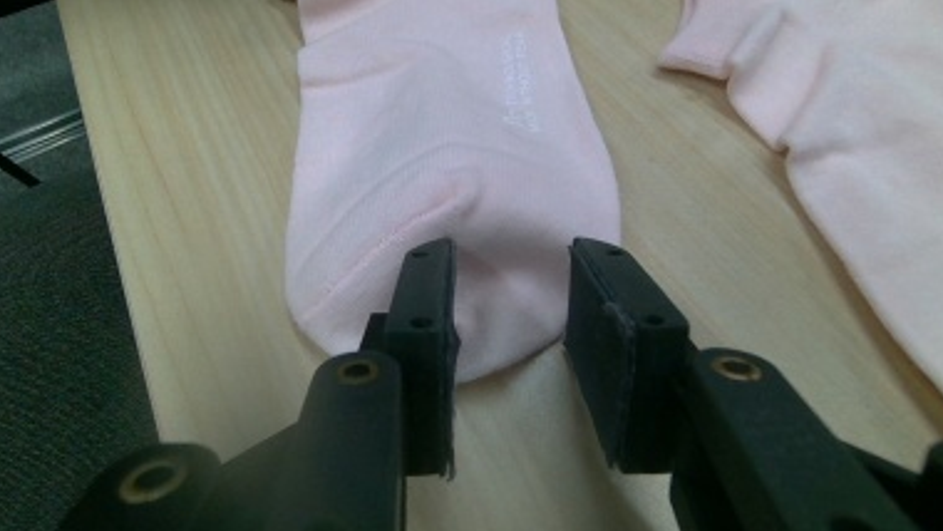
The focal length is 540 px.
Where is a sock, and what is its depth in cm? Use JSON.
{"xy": [452, 147], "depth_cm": 11.6}
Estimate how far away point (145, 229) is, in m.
0.138
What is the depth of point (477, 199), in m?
0.102
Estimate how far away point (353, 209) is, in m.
0.115
